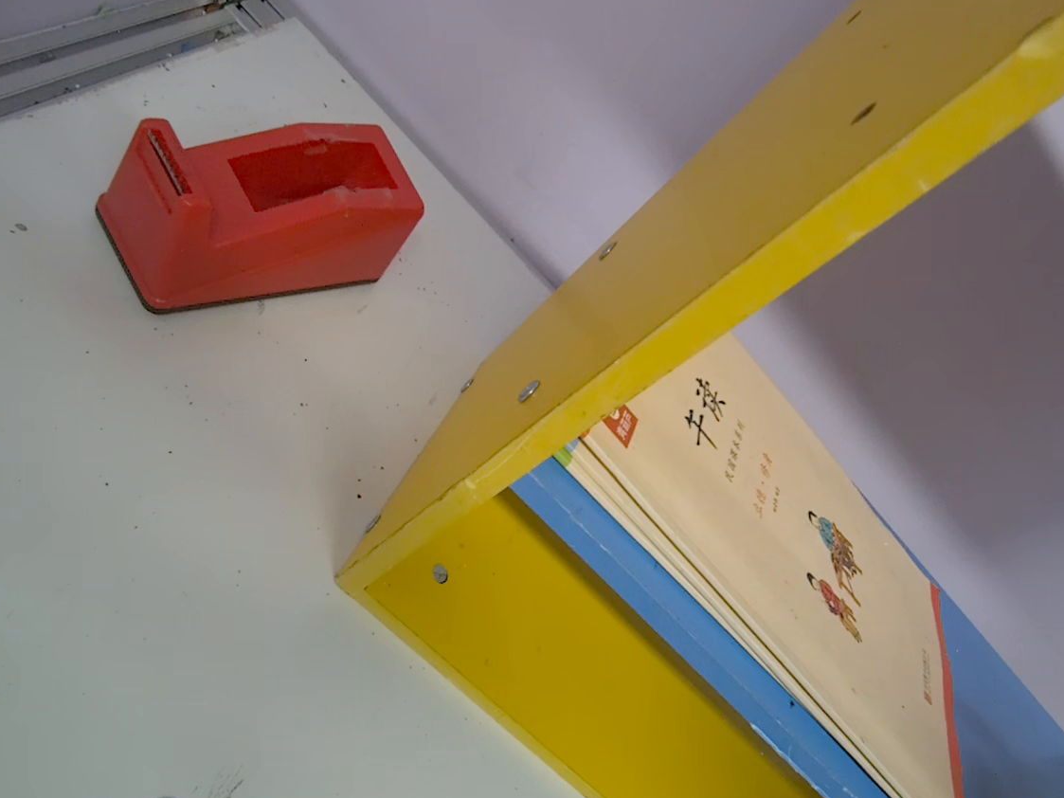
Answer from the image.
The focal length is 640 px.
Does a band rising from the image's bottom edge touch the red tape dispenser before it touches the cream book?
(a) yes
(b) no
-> b
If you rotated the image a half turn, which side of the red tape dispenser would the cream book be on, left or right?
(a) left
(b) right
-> a
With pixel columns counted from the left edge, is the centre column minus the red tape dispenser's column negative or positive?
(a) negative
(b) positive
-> b
